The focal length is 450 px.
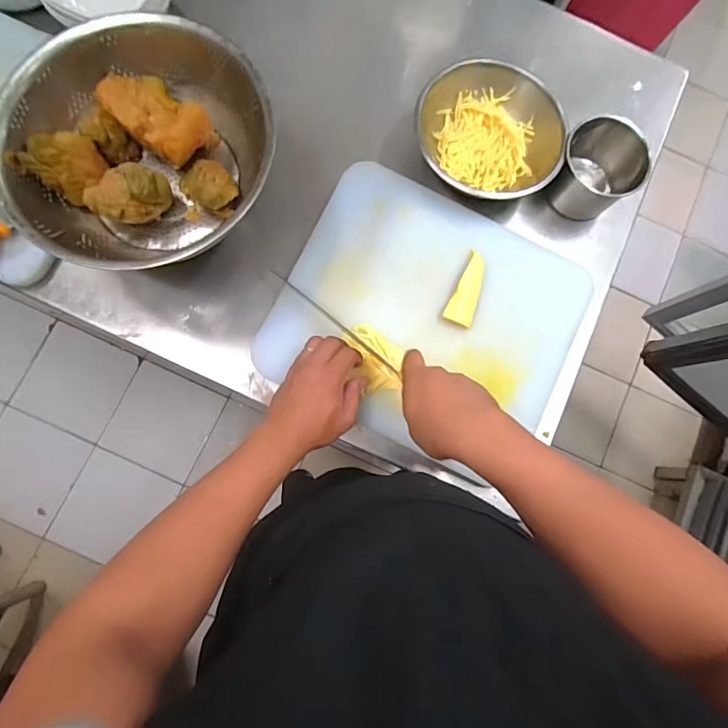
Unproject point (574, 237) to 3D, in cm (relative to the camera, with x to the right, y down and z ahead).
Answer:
(32.7, -19.5, 70.5)

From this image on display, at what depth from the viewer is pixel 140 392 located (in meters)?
1.420

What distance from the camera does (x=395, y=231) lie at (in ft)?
2.116

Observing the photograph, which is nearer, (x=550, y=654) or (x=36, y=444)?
(x=550, y=654)

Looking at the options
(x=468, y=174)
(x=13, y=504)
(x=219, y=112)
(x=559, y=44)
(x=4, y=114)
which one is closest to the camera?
(x=4, y=114)

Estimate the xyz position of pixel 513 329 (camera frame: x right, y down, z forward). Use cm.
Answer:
(20.6, -4.7, 62.3)

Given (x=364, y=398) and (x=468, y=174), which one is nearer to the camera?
(x=364, y=398)

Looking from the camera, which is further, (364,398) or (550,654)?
(364,398)

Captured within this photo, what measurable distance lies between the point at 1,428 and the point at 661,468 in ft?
6.873

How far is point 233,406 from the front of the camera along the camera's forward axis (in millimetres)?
1403

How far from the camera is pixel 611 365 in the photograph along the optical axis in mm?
1522

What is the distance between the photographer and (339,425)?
0.534m

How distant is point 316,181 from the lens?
2.321 feet

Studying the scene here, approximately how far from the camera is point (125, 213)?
1.701ft

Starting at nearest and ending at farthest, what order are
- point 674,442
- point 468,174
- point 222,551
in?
point 222,551 → point 468,174 → point 674,442

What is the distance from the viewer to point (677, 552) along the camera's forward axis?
337mm

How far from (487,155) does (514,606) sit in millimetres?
613

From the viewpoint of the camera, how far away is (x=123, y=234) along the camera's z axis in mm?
565

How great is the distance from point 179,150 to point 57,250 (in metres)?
0.173

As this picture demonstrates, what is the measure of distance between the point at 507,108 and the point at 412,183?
0.194 meters

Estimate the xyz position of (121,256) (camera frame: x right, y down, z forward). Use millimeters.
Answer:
(-286, -126, 538)

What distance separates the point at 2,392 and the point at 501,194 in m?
1.511

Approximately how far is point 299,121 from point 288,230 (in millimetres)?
156
